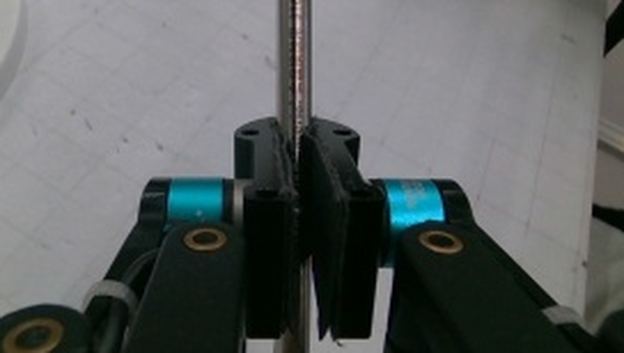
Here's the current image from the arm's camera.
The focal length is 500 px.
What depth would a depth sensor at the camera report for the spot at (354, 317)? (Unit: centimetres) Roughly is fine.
8
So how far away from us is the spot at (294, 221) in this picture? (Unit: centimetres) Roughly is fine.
9
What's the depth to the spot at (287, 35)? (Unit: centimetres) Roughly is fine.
9
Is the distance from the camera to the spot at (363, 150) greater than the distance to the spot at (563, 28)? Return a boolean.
false
